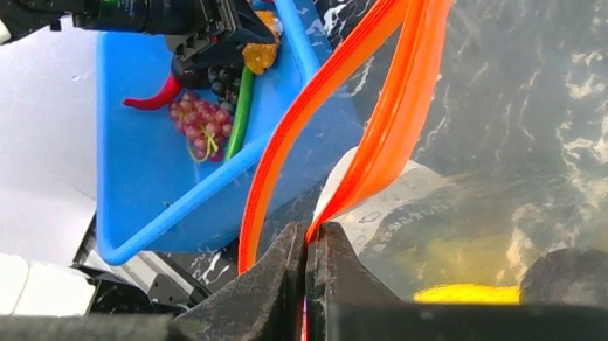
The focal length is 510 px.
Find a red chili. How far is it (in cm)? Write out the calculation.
Position in the image: (159, 101)
Opposite edges: (135, 108), (180, 83)
Size in pixels = sqrt((180 - 135)^2 + (108 - 83)^2) = 51 px
True size: about 7.3 cm
Depth = focal length * true size / size in pixels = 510 * 7.3 / 51 = 73.0 cm
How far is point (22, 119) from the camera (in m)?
0.685
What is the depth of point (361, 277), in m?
0.098
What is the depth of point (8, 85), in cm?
66.3
